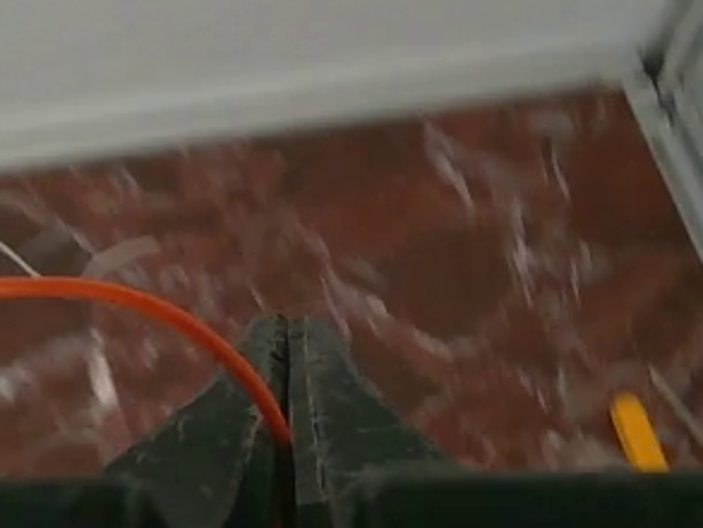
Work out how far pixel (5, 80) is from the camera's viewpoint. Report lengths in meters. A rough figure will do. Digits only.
0.56

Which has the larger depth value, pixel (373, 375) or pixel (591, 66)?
pixel (591, 66)

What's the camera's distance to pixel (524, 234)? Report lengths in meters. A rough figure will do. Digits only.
0.59

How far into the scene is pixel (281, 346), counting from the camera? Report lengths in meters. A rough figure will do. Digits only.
0.13

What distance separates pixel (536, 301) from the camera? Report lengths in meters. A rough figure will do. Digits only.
0.57

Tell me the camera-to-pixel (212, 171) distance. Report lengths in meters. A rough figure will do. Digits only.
0.60

